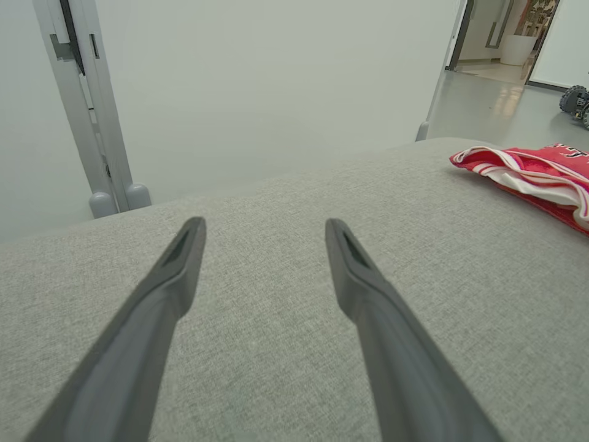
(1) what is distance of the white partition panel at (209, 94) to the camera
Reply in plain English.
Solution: About 589 millimetres from the camera.
